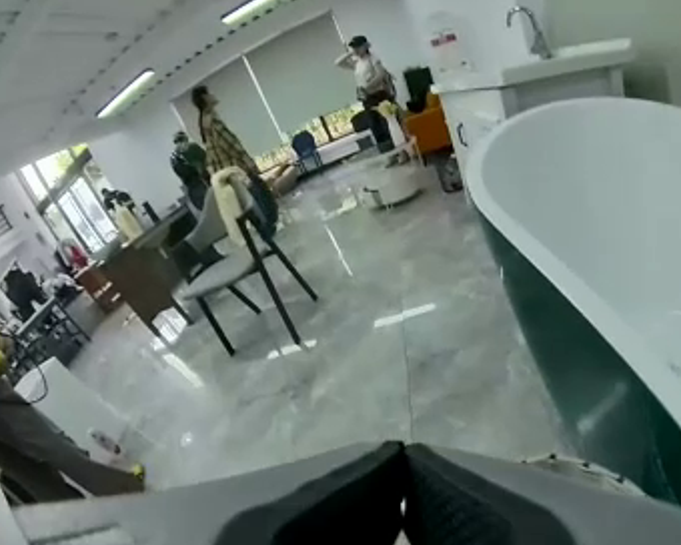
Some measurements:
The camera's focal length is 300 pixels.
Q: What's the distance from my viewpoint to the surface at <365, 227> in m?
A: 2.39 m
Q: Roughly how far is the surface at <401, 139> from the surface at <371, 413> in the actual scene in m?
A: 2.08 m
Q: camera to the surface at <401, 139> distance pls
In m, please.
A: 2.30 m
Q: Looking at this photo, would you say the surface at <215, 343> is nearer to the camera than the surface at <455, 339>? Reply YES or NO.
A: NO
